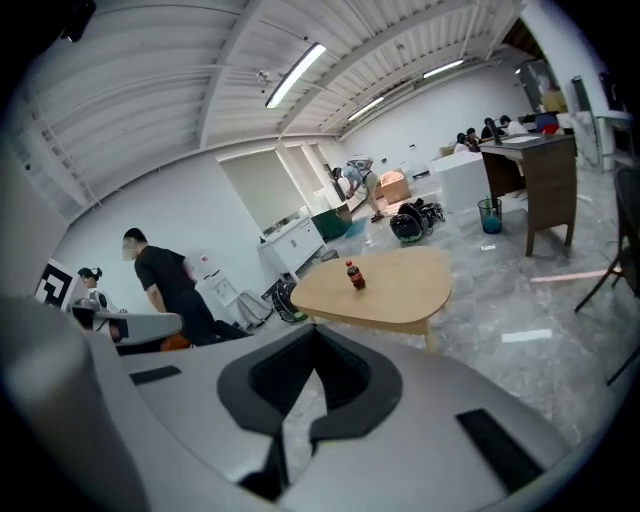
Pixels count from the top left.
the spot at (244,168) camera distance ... 272 centimetres
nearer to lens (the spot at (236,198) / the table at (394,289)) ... the table at (394,289)
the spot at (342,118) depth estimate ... 397 centimetres
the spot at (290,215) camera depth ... 337 centimetres
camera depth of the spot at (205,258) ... 173 centimetres
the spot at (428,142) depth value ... 365 centimetres
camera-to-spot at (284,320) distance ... 149 centimetres
